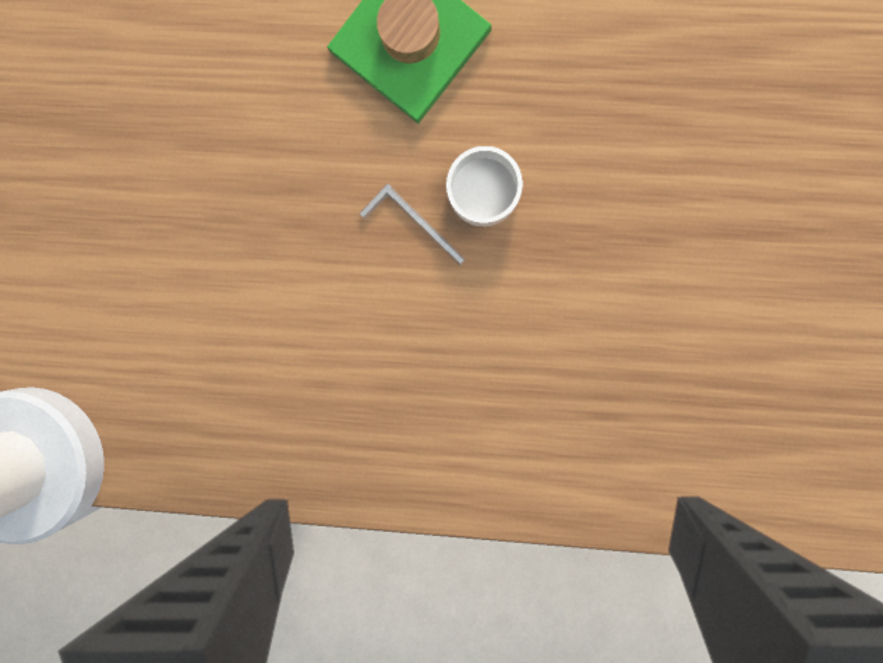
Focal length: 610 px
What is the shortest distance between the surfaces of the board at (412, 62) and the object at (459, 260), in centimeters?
around 3.7 centimeters
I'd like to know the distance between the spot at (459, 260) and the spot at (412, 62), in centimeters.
around 11.1 centimeters
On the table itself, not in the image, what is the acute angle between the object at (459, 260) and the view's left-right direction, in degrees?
around 44 deg
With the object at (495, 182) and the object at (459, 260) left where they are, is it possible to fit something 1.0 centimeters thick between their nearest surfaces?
yes
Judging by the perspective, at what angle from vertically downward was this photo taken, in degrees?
around 4 deg
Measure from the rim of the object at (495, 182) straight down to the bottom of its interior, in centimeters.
around 1.7 centimeters
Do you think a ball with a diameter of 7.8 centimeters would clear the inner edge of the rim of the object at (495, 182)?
no
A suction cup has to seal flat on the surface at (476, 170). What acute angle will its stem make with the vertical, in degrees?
around 0 deg
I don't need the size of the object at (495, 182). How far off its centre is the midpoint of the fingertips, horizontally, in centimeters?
around 11.5 centimeters
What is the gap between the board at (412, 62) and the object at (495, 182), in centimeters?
around 3.3 centimeters
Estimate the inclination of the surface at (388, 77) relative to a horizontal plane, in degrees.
around 0 deg
